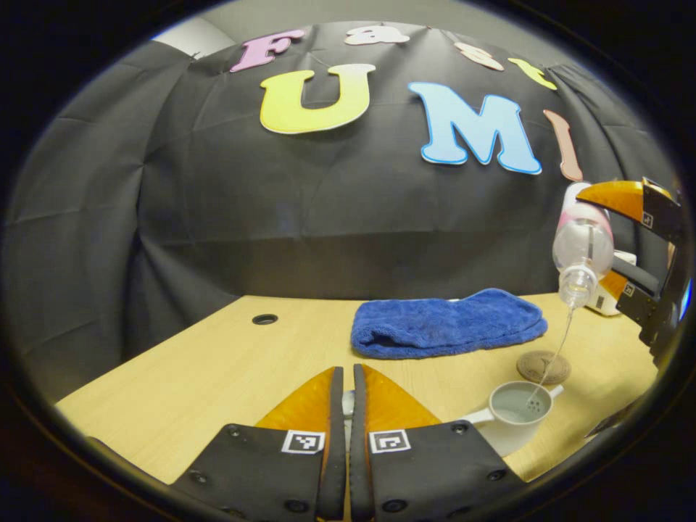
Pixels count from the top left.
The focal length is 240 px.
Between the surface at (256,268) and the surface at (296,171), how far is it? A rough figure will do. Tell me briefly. I'd say 32 cm.
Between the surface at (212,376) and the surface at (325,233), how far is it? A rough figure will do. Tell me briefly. I'd say 44 cm.
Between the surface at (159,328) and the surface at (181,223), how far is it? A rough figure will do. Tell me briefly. I'd say 41 cm.
